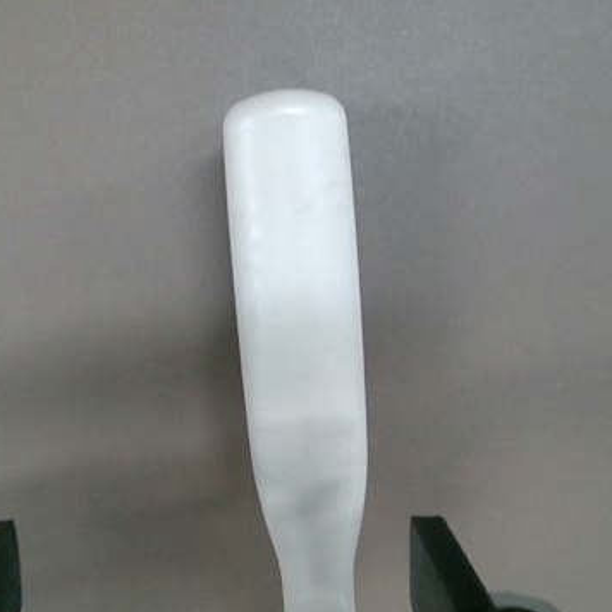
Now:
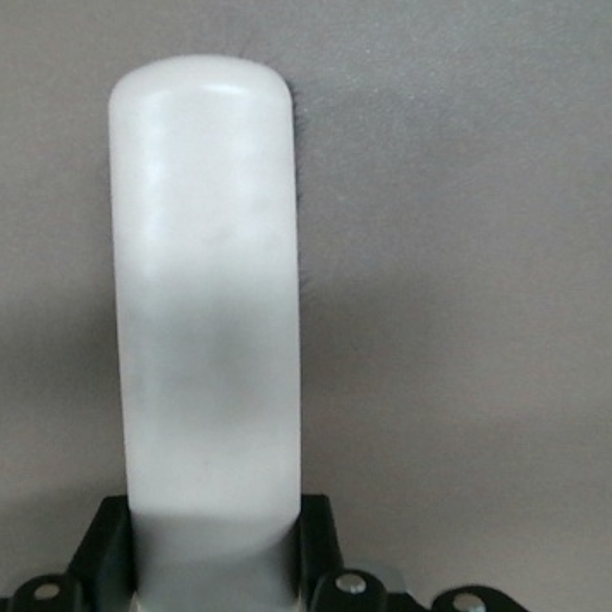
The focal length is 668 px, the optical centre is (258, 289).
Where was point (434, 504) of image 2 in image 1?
[437, 416]
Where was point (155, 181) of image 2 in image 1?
[242, 176]
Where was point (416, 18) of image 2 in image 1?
[411, 56]
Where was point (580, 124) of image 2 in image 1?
[533, 129]
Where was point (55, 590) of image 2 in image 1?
on the gripper
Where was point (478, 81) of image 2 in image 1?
[458, 100]
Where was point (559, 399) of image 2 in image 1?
[527, 333]
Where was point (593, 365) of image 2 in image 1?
[552, 307]
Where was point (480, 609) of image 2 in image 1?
on the gripper
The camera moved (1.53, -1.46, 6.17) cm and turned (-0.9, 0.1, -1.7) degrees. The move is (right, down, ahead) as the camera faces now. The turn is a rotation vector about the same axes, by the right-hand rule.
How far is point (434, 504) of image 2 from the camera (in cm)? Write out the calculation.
Match in image 1: (437, 416)
Lens distortion: small
With the camera's turn undone = (437, 416) rotated by (0.9, -0.1, 1.7) degrees = (432, 410)
Parallax in y = 410 - 504 = -94 px
Pixels from centre = 410 - 289 = 121 px
Depth = (focal length * move down - pixels from centre * move ahead) / parallax = (668 * (-1.46) - 121 * 6.17) / (-94) = (-975.28 - 746.57) / (-94) = -1721.85 / (-94) = 18.3 cm
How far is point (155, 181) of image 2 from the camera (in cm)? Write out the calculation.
Match in image 1: (242, 176)
Lens distortion: small
With the camera's turn undone = (242, 176) rotated by (0.9, -0.1, 1.7) degrees = (244, 165)
Parallax in x = 244 - 155 = 89 px
Pixels from centre = 244 - 258 = -14 px
Depth = (focal length * move right - pixels from centre * move ahead) / parallax = (668 * 1.53 - (-14) * 6.17) / 89 = (1022.04 - (-86.38)) / 89 = 1108.42 / 89 = 12.5 cm
